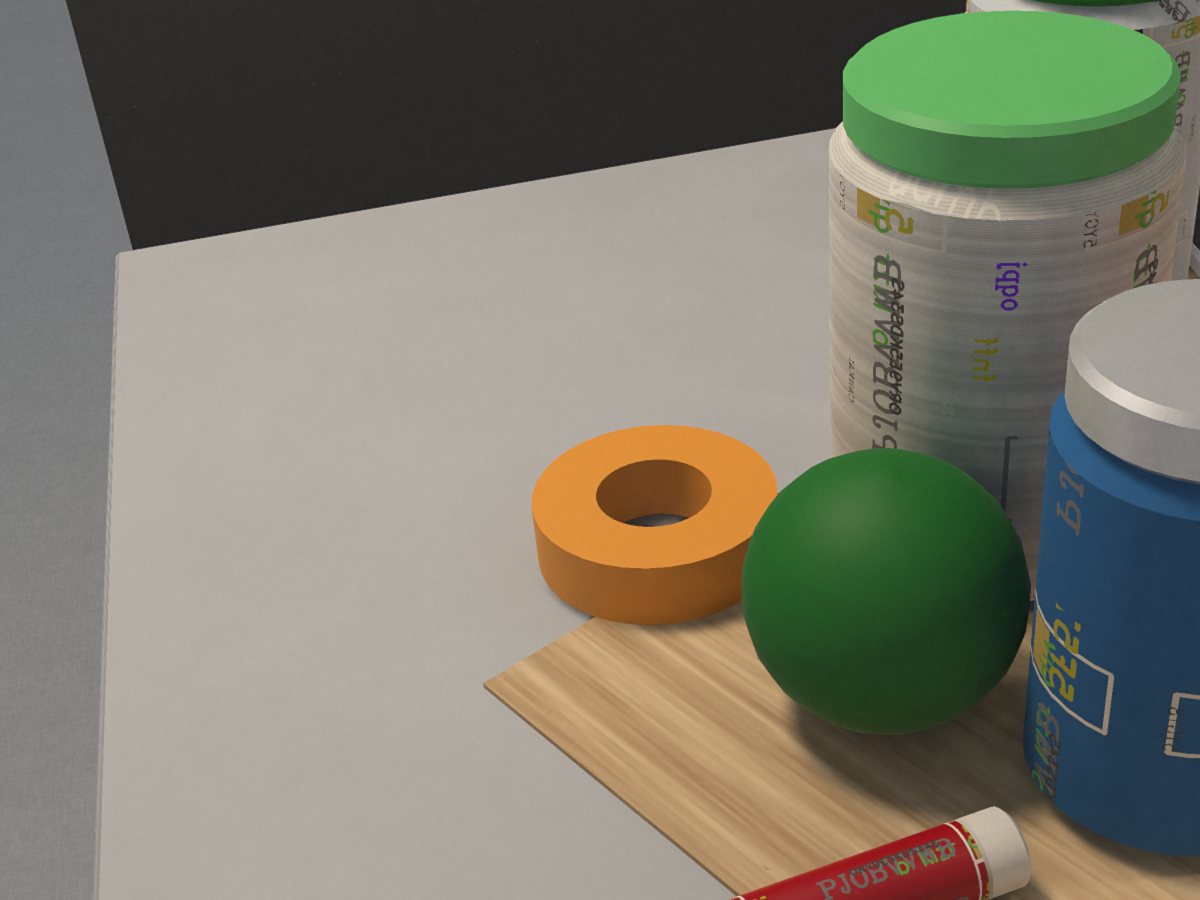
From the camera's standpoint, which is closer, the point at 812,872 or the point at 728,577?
the point at 812,872

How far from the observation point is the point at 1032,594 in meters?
0.416

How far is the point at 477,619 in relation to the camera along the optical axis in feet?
1.446

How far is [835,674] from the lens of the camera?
357 millimetres

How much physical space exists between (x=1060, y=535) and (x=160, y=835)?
0.712 feet

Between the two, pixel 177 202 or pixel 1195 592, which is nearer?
pixel 1195 592

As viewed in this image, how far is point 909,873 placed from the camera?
33.3cm

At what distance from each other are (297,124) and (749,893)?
55.7cm

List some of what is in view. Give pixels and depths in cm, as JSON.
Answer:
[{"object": "jar", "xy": [990, 231], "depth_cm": 36.1}]

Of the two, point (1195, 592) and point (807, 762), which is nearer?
point (1195, 592)

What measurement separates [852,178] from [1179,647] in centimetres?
13.3

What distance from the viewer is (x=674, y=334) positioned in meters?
0.560

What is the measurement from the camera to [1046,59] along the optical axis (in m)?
0.382

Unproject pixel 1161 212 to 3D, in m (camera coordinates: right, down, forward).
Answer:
(0.128, -0.054, 0.371)

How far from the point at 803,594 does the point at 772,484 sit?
0.301 feet

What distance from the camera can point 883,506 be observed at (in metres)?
0.356

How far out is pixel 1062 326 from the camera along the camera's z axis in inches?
14.70

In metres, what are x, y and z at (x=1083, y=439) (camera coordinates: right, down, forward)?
(0.094, -0.002, 0.316)
